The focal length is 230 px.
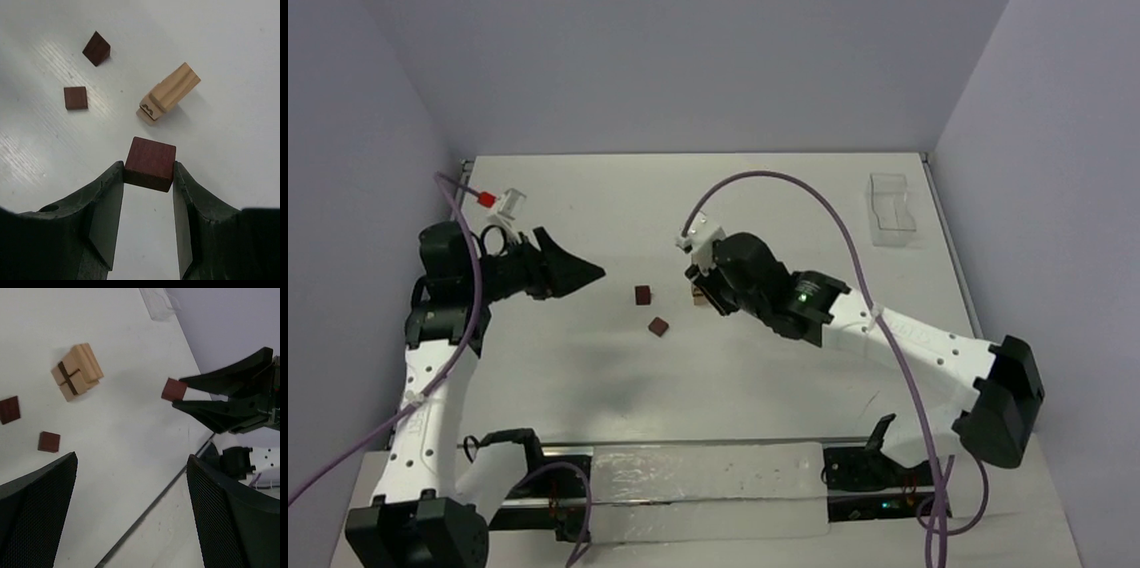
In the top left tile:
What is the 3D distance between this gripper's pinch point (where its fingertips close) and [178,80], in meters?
0.15

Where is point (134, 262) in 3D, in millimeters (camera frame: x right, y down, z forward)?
(-7, 177, 330)

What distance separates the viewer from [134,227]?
334 mm

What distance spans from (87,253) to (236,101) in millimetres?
366

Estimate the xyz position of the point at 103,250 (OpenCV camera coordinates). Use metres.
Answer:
(-0.015, 0.044, 0.093)

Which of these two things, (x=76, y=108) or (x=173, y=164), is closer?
(x=173, y=164)

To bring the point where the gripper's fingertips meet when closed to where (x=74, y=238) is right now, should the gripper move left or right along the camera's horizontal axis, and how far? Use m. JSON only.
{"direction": "left", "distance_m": 0.023}

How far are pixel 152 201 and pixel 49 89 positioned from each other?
219 millimetres

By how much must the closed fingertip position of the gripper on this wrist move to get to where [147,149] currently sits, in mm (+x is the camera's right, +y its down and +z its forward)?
(0, -11, 2)

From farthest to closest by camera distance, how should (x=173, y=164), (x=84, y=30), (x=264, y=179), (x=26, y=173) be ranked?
(x=264, y=179)
(x=84, y=30)
(x=26, y=173)
(x=173, y=164)

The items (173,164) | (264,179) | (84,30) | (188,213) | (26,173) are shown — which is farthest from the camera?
(264,179)

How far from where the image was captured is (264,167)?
37.5 cm

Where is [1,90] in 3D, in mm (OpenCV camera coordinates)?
(-187, -67, 321)

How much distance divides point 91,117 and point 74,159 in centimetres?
6.5

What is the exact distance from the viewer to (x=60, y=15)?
0.34 metres

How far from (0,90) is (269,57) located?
43.7 centimetres

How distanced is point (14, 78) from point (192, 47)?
0.894 feet

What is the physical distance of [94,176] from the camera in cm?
33.1

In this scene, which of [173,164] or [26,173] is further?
[26,173]

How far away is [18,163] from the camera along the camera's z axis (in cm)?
31.7

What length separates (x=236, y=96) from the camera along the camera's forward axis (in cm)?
37.6

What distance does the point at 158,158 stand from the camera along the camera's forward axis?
0.483ft

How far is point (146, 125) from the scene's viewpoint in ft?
1.14

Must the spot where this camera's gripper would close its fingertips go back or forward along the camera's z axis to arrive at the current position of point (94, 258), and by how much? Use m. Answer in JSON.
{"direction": "back", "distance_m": 0.068}

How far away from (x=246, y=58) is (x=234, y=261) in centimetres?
41.9

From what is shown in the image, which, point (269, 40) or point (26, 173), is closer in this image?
point (26, 173)

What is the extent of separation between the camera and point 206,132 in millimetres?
363
